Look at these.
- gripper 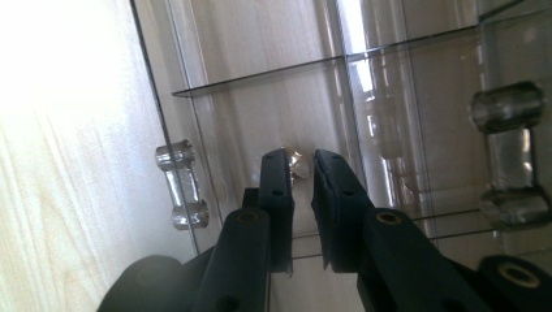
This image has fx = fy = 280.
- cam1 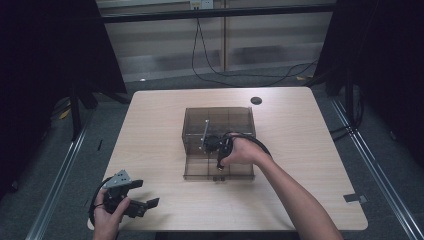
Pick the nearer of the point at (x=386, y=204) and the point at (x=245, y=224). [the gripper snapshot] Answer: the point at (x=245, y=224)
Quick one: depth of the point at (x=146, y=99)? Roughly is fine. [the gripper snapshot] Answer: 12 cm
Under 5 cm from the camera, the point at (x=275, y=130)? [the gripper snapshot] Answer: no
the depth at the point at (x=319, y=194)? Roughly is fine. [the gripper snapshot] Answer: 9 cm
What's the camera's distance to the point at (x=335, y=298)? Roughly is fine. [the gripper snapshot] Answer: 13 cm
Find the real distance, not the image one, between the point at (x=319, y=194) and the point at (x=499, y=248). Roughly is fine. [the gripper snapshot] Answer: 10 cm
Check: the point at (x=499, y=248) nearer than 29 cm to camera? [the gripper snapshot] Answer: yes
